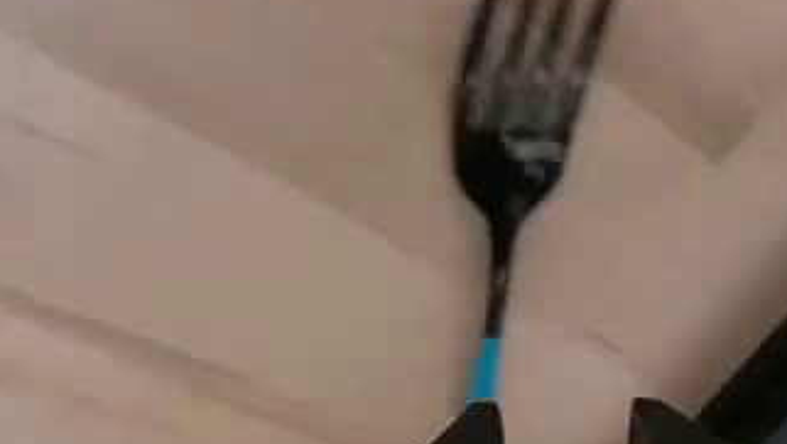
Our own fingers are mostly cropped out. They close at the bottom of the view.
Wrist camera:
* **fingertips to the blue fork at column 511, row 118 (cm):** 5.4
